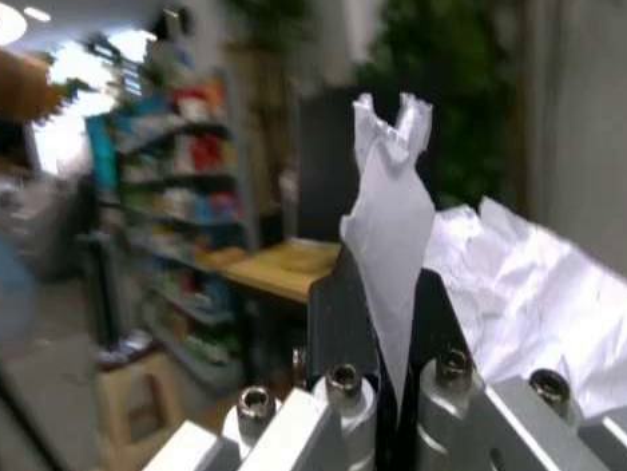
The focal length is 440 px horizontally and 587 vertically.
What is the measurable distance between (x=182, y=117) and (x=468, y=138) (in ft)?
5.689

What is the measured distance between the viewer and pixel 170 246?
342.3 cm

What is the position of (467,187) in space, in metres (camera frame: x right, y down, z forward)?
(0.869, -0.197, 2.425)

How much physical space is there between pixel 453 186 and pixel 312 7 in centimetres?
194.1

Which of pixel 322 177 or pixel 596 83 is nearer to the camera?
pixel 322 177

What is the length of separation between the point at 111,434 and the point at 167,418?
267 mm

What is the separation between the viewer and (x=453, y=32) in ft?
7.547

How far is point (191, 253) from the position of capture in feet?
9.982

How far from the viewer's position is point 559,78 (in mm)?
2392

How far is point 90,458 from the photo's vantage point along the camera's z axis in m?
2.393

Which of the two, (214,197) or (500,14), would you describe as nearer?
(500,14)

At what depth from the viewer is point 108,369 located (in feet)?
6.620

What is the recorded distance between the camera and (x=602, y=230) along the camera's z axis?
2308 millimetres

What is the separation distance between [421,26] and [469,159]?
634 millimetres

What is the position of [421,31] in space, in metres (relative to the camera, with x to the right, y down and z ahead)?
(0.624, -0.868, 2.495)

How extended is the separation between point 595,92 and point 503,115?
45.9cm

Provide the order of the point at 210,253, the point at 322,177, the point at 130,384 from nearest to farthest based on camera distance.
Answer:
the point at 322,177 → the point at 130,384 → the point at 210,253

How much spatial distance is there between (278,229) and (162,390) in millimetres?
949

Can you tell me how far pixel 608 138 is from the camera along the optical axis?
2.227m

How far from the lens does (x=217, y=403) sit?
256.3 cm

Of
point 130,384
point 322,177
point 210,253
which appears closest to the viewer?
point 322,177

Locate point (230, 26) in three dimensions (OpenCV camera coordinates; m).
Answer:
(-0.724, -1.384, 3.912)

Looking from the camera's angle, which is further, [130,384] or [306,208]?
[130,384]
